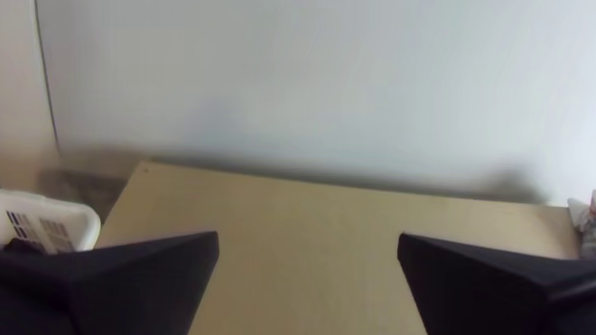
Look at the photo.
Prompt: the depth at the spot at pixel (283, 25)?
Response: Approximately 52.8 centimetres

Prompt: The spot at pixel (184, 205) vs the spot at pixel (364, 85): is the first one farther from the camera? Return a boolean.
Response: False

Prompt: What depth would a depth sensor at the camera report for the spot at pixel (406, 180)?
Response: Approximately 73.9 centimetres

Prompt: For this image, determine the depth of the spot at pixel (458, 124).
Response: Approximately 63.7 centimetres

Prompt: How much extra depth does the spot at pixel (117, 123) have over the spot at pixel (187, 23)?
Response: Approximately 13.8 centimetres

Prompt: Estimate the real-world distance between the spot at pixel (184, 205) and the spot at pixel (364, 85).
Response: Approximately 40.6 centimetres

